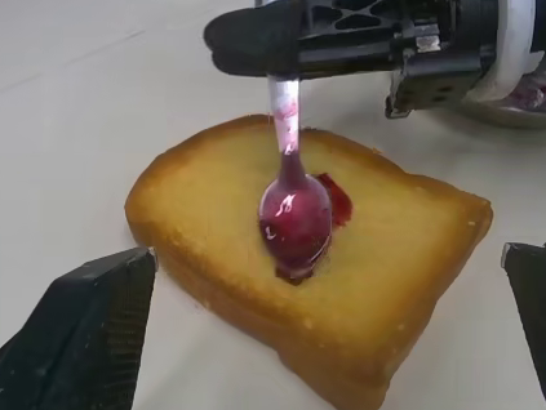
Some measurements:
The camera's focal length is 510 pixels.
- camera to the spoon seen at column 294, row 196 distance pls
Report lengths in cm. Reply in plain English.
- It's roughly 17.8 centimetres from the lens.
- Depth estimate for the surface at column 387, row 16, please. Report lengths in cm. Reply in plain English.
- I'd estimate 19.1 centimetres.
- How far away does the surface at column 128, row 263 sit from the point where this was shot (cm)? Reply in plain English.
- Close to 8.7 centimetres.
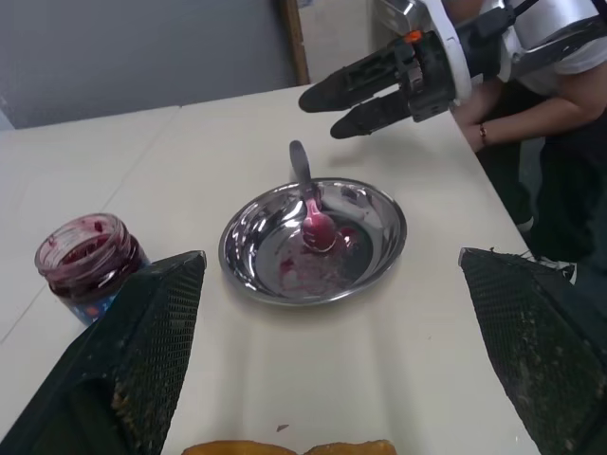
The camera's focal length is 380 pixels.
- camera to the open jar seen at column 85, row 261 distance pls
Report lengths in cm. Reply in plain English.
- It's roughly 21.3 centimetres from the lens.
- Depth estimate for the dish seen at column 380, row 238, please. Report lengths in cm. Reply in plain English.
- I'd estimate 28.3 centimetres.
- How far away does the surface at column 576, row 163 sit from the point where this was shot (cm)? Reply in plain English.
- Close to 85.9 centimetres.
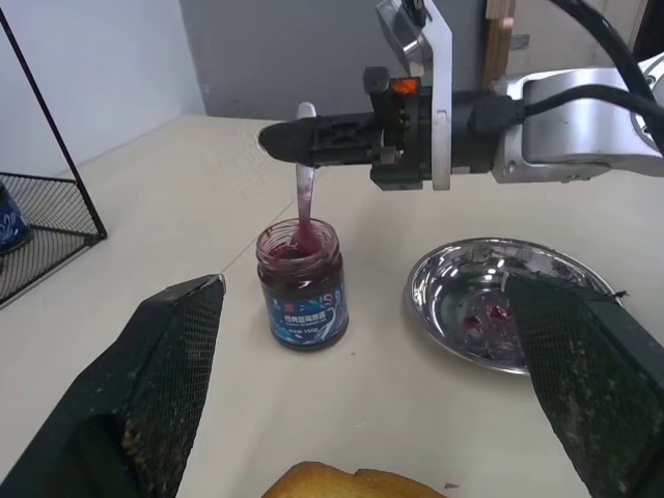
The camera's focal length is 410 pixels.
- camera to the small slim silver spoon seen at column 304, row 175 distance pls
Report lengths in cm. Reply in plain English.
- It's roughly 25.7 centimetres from the lens.
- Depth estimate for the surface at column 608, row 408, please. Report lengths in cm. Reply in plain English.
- I'd estimate 6.4 centimetres.
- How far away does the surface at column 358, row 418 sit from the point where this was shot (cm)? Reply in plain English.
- Close to 24.5 centimetres.
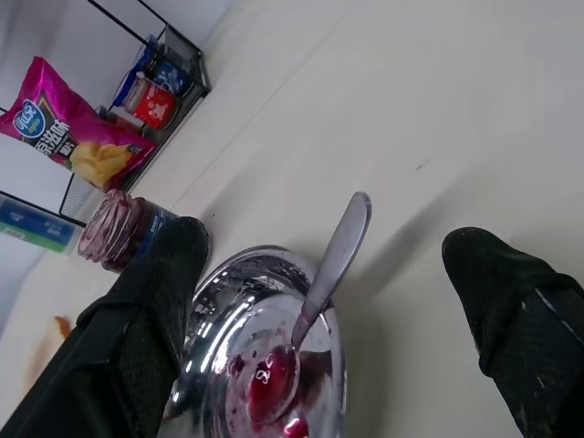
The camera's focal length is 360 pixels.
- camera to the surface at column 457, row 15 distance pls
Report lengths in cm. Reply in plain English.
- It's roughly 20.7 centimetres from the lens.
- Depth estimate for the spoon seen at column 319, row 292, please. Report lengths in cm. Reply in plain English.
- I'd estimate 14.8 centimetres.
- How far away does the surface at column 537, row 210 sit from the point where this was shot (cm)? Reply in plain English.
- Close to 13.0 centimetres.
